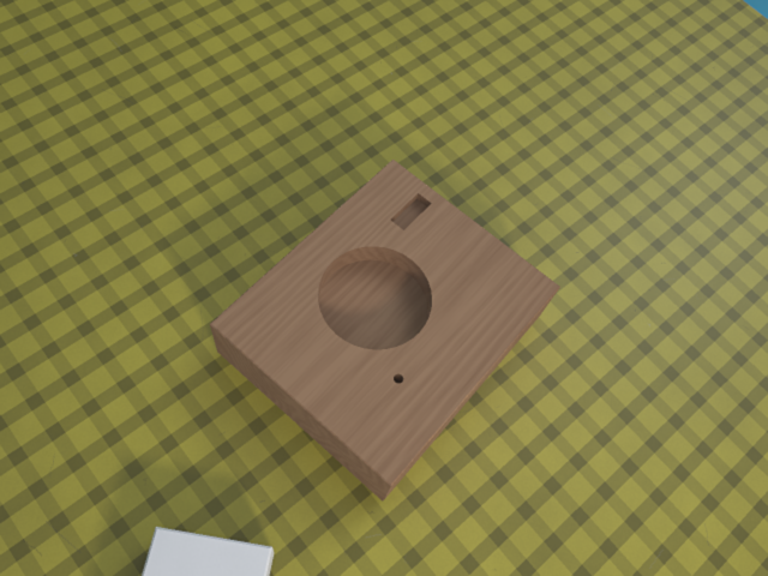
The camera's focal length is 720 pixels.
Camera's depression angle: 63 degrees
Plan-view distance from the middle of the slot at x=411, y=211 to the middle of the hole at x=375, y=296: 4.6 cm
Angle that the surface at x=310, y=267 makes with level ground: 0 degrees
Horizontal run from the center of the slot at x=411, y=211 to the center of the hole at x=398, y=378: 7.9 cm
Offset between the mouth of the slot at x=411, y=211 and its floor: 0.5 cm
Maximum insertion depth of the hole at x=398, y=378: 0.7 cm
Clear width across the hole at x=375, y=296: 4.8 cm
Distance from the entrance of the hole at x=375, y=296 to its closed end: 1.2 cm
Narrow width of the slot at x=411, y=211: 0.8 cm
